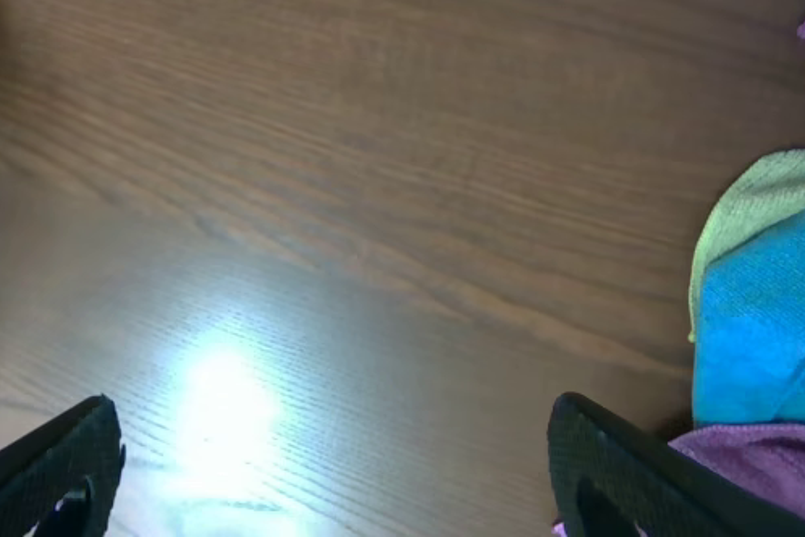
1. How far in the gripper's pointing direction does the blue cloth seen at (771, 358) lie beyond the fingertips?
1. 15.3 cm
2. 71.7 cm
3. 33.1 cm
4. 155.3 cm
1.
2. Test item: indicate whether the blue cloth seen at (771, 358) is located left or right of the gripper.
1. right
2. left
1.
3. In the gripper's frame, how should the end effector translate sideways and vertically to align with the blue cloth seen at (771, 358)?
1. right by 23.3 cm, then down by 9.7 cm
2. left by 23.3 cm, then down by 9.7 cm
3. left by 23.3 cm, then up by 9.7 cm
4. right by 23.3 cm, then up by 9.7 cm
1.
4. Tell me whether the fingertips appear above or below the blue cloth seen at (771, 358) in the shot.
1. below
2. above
1.
